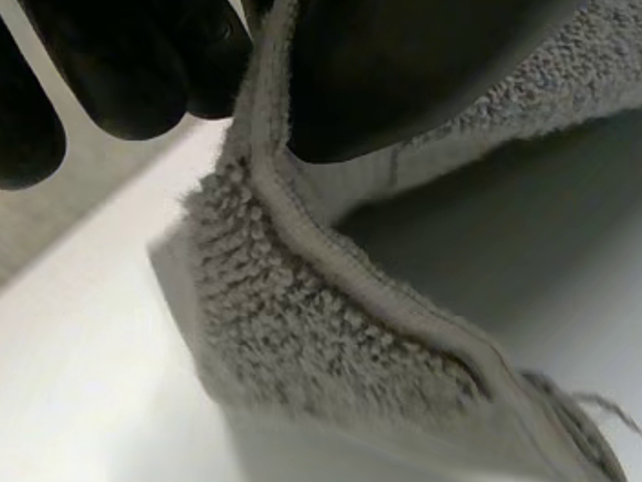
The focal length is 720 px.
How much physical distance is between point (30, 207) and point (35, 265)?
5.3 cm

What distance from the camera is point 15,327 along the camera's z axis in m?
0.552

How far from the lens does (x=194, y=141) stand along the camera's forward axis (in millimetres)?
654

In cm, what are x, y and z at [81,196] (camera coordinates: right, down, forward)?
(-22.1, -4.0, 63.8)

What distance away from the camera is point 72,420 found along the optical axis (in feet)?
1.401

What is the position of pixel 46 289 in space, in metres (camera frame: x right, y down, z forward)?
(-0.228, 0.041, 0.578)

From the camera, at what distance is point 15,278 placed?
62.0 cm

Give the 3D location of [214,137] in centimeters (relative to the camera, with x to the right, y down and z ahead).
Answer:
(-9.6, -9.2, 63.2)

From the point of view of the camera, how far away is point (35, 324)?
21.28 inches

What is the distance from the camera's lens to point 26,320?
554 millimetres

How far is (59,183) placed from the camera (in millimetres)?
625

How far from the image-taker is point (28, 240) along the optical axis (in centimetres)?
62.1

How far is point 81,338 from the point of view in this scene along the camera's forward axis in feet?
1.609
